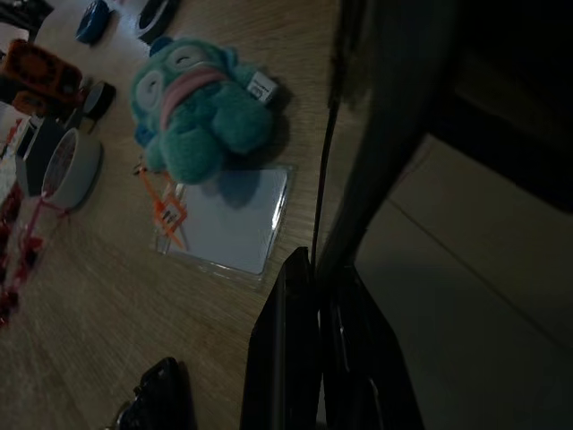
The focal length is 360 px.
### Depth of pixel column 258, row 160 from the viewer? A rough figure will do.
20 centimetres

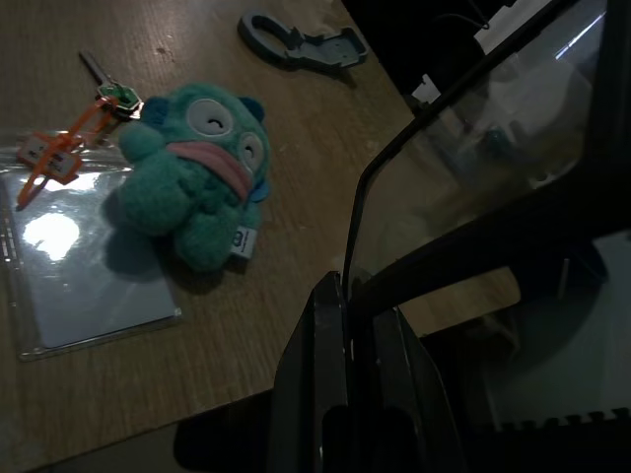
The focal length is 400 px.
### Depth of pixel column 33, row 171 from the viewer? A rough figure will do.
18 centimetres

